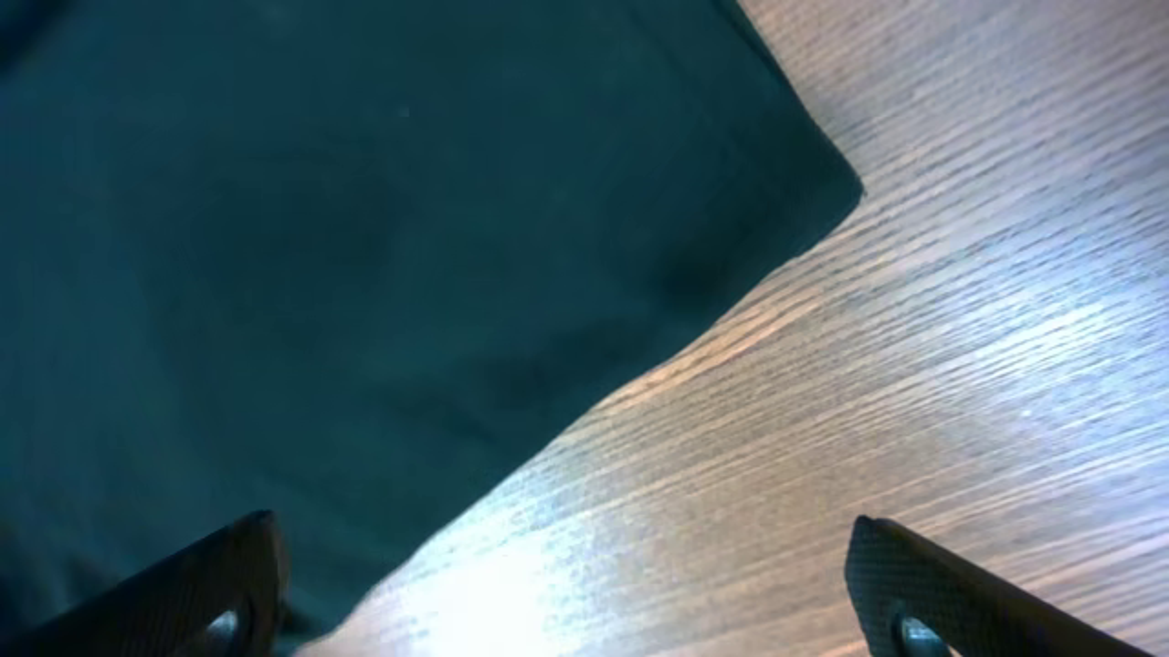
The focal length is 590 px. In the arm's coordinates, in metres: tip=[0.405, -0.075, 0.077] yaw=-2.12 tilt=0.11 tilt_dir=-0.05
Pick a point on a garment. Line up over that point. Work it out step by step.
Garment: pixel (388, 216)
Where the gripper would land: (595, 349)
Offset right in the image ≈ -0.059 m
Offset up in the image ≈ 0.039 m
Image right, in the arm's axes = (cos(yaw), sin(yaw)) = (cos(-2.12), sin(-2.12)) = (-0.522, -0.853)
Image up, in the arm's axes = (-sin(yaw), cos(yaw)) = (0.853, -0.522)
Move = offset right · image right + offset up · image up = -0.059 · (-0.522, -0.853) + 0.039 · (0.853, -0.522) = (0.064, 0.030) m
New position = tip + move = (0.405, -0.075) + (0.064, 0.030) = (0.469, -0.045) m
Distance to move = √(0.064² + 0.030²) = 0.071 m
Lined up to begin with (within 0.02 m)? 0.071 ≥ 0.02, so no
